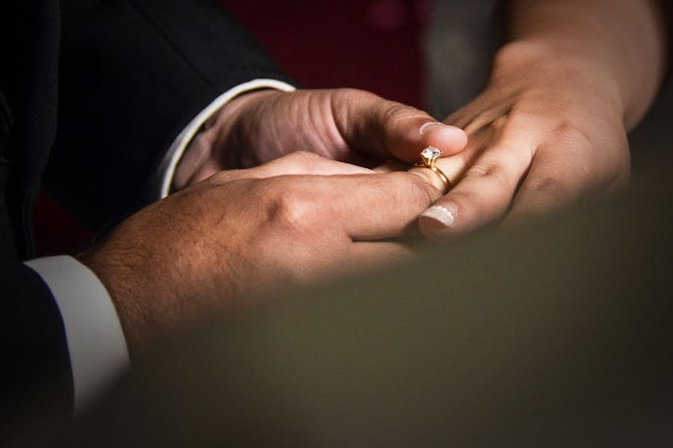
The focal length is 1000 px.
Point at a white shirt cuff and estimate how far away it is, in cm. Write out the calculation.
Pixel: (85, 325)
Opposite edges: (63, 255), (105, 388)
Span in the image = √((105 - 63)² + (388 - 255)²) = 139 px
True span ≈ 6.5 cm
Distance from the camera = focal length · true span / span in the image = 1000 · 6.5 / 139 = 46.8 cm
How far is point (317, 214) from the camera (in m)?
0.488
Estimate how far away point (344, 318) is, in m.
0.329
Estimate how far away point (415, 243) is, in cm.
51.9
